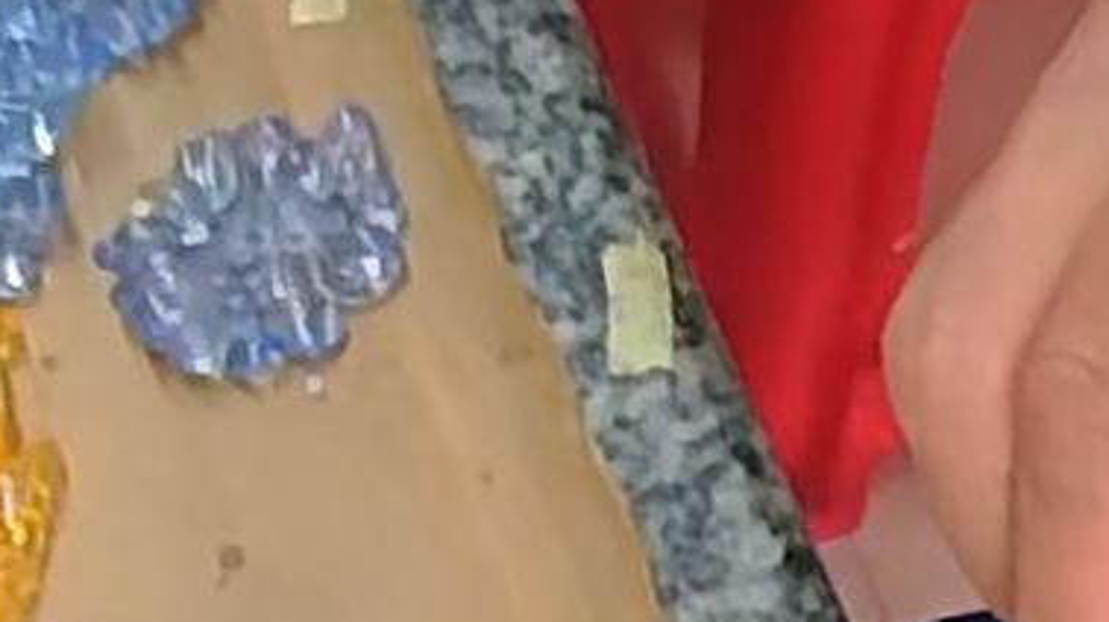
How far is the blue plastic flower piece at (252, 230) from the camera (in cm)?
26.7
